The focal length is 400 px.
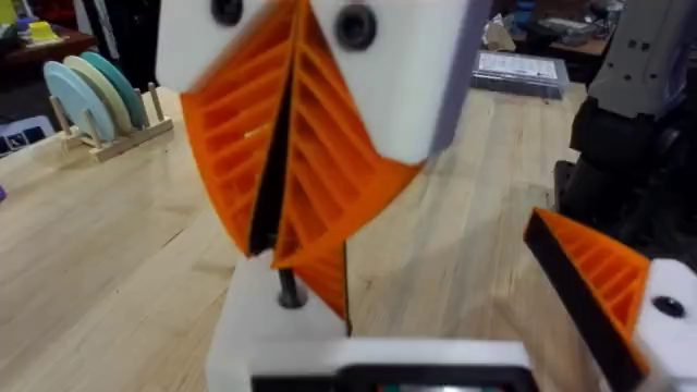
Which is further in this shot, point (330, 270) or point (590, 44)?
point (590, 44)

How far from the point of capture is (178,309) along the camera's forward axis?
0.346 metres

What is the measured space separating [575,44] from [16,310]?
151.6cm

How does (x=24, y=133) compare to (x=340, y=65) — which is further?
(x=24, y=133)

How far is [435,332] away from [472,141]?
0.370 metres

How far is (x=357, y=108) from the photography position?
11.0 centimetres

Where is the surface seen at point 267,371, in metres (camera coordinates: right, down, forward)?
(-0.021, 0.045, 0.104)

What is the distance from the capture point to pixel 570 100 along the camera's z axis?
2.551 ft

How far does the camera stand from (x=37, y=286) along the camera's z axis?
361 millimetres

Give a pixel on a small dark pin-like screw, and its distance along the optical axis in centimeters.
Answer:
(289,292), 16.1 centimeters

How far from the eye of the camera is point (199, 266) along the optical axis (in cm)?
38.9

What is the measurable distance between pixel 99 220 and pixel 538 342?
457 millimetres

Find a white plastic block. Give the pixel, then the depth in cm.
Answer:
(267, 327), 14.2 cm

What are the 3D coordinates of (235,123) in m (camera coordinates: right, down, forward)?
(-0.037, -0.026, 0.134)

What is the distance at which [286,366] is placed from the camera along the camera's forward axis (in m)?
0.110

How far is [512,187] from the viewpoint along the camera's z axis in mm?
520

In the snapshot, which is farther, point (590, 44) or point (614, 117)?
point (590, 44)

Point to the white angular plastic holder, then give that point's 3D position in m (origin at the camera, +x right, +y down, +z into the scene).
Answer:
[667,317], at (0.110, 0.040, 0.135)

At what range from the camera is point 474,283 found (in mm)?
384

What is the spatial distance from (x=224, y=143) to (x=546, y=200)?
0.467 metres
